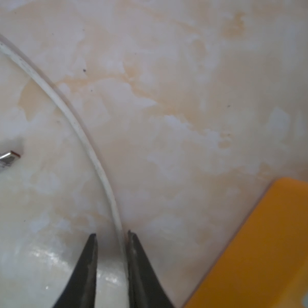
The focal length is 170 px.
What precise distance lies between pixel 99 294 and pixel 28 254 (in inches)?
1.79

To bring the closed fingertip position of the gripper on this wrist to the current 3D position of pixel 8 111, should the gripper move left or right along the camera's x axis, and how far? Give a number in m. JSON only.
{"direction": "left", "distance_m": 0.052}

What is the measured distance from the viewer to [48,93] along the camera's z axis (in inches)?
3.10

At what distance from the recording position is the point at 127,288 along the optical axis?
0.10 metres

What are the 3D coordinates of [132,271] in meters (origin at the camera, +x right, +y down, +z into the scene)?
(-0.011, 0.051, 0.082)

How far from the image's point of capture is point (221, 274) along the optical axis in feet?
0.34

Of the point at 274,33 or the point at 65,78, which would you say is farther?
the point at 274,33

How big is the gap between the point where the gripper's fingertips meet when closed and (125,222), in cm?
1.4

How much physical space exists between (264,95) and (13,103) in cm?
13.5

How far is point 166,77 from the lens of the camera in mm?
95

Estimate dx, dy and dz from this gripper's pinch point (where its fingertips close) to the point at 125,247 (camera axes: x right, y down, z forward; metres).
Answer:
(0.006, 0.001, 0.002)

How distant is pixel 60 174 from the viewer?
3.30 inches

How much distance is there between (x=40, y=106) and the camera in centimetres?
7.8

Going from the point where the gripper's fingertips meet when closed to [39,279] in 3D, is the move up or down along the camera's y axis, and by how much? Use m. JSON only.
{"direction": "down", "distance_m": 0.018}

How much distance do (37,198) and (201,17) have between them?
4.93 inches

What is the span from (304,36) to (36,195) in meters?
0.17

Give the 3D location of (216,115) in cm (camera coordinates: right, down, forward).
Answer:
(3.2, -2.0, 10.4)

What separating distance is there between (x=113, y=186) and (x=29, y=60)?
76 millimetres

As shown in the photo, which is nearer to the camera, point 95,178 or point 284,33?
point 95,178

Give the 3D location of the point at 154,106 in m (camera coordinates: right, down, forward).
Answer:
(-0.001, -0.024, 0.094)

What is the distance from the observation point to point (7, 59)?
72 mm

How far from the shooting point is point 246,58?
4.14 inches

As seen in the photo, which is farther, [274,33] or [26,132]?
[274,33]

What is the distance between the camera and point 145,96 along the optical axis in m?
0.09

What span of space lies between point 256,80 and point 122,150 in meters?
0.08
